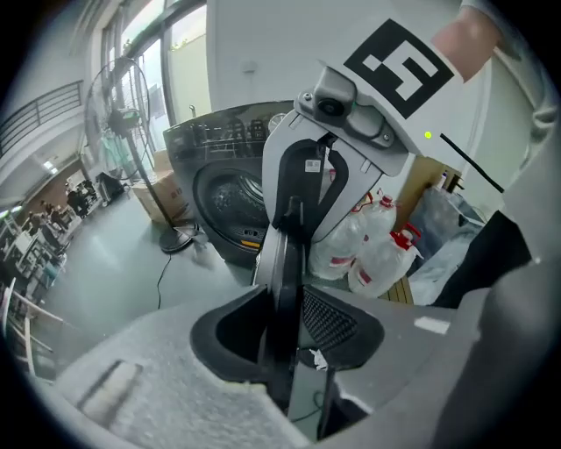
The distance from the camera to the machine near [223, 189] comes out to forty-eight centimetres.
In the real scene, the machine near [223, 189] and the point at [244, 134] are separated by twenty-five centimetres, point to point.
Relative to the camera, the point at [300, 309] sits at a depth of nine centimetres.
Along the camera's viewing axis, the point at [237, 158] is thirty-four centimetres out.
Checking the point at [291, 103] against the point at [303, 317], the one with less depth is the point at [303, 317].
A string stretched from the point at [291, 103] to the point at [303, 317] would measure thirty-six centimetres.
